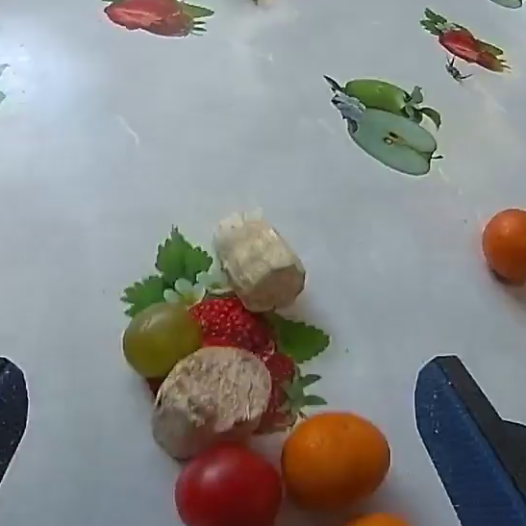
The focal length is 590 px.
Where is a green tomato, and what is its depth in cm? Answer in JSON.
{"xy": [161, 336], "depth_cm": 17.5}
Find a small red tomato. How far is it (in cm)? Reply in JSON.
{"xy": [230, 488], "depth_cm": 14.6}
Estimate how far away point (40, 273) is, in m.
0.196
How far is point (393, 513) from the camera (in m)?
0.177
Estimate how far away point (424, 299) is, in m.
0.233
